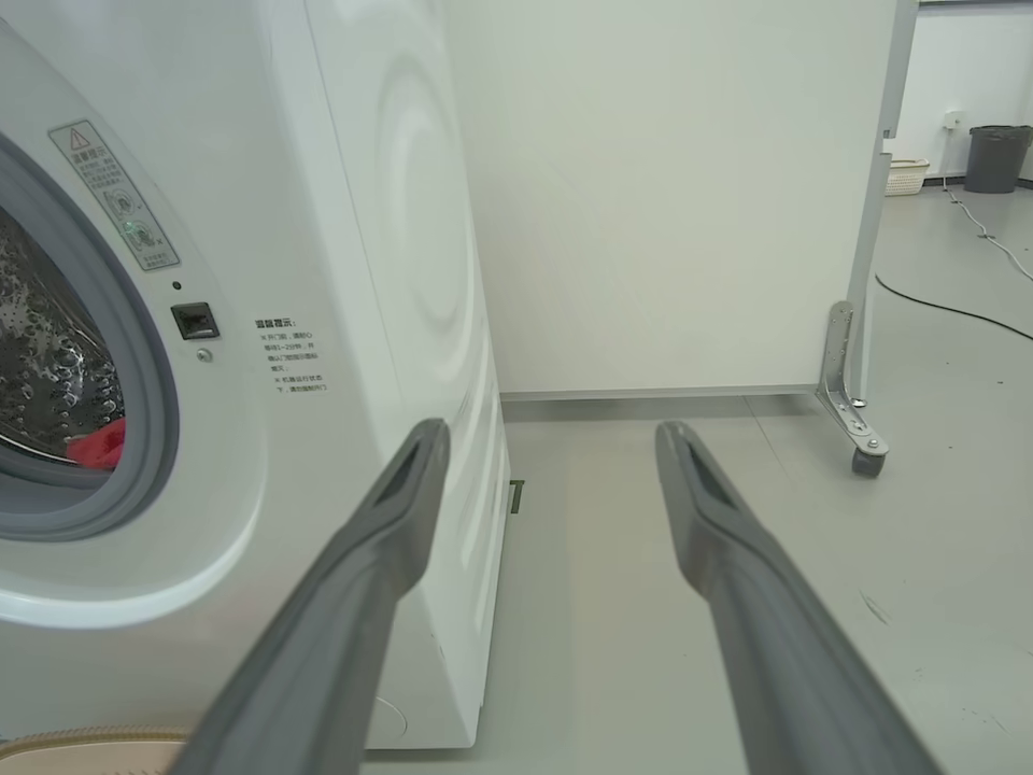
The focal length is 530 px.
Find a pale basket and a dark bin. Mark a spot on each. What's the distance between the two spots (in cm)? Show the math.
Pale basket: at (905, 175), depth ≈ 239.6 cm
Dark bin: at (999, 157), depth ≈ 227.6 cm
Difference in the image plane ≈ 36.9 cm
Depth difference = 239.6 - 227.6 = 12.0 cm
Distance = √(difference in the image plane² + depth difference²) = √(36.9² + 12.0²) = 38.8 cm
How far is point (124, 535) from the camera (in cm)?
37.5
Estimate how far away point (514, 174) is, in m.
0.757
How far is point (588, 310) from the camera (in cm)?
85.9
